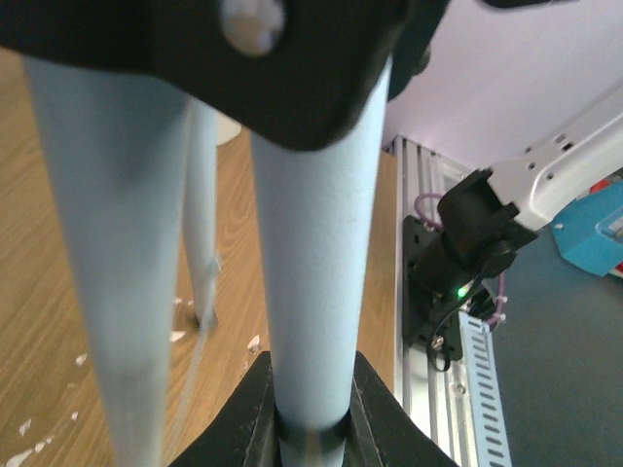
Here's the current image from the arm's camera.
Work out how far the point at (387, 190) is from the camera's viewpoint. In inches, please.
From where the picture was taken, the point at (387, 190) is about 22.3 in away.
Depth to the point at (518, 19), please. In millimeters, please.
The distance from the camera to the point at (518, 19) is 528 mm.
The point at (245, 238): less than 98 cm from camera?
yes
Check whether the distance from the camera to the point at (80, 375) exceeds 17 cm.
yes
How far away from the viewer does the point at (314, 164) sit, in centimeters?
The distance from the camera to the point at (314, 164) is 4.3 cm.
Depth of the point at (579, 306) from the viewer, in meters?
Seen from the camera, the point at (579, 306) lies at a depth of 0.574 m.
